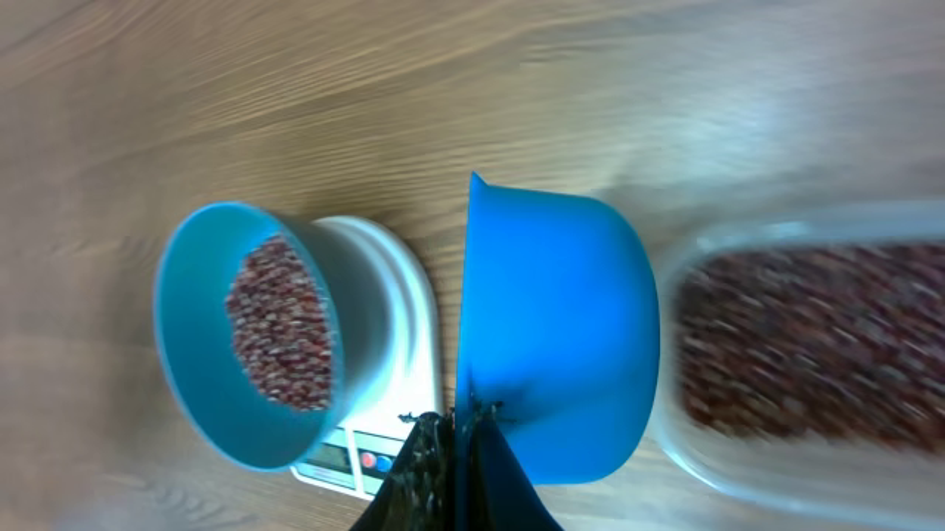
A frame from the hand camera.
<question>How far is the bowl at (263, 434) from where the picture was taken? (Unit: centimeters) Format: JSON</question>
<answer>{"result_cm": 32.6}</answer>
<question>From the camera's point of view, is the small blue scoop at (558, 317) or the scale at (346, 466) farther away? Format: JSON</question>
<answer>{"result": "scale"}</answer>
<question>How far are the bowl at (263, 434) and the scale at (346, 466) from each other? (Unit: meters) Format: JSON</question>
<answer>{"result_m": 0.082}</answer>
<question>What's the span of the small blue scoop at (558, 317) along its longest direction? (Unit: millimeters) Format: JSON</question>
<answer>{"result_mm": 68}</answer>
